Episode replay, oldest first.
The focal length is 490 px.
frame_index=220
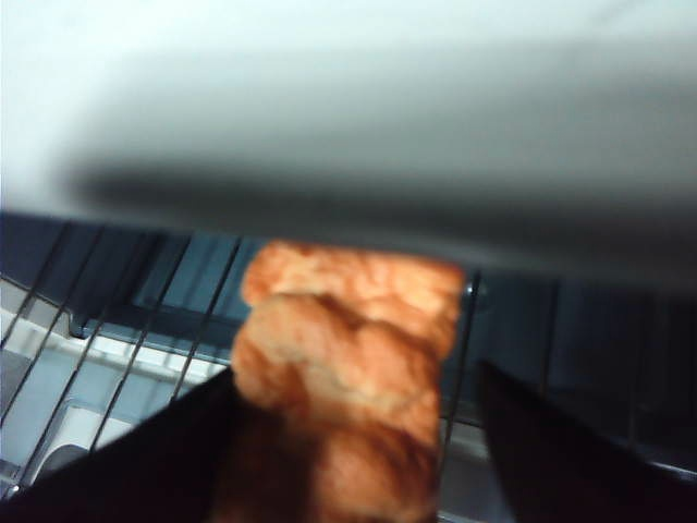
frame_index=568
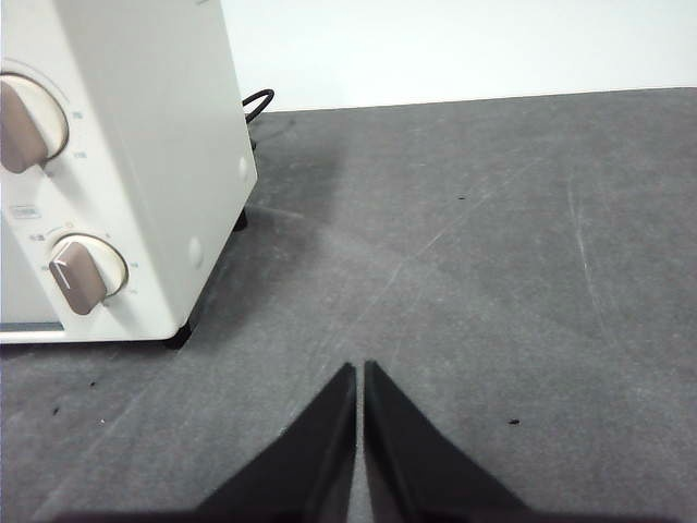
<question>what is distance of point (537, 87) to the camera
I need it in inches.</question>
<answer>26.1</answer>
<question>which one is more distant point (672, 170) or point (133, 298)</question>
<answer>point (672, 170)</answer>
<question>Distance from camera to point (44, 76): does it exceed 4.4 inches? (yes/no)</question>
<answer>Yes.</answer>
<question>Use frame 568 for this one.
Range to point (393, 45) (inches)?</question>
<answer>25.3</answer>
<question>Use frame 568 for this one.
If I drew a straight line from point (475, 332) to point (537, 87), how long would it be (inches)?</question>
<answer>19.2</answer>
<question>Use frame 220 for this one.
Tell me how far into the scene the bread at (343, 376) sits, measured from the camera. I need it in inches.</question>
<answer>3.9</answer>
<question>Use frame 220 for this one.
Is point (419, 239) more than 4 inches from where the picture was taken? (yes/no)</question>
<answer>No.</answer>
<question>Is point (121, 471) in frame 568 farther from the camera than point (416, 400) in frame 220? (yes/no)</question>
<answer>Yes.</answer>
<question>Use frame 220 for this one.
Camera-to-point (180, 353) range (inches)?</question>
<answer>8.3</answer>
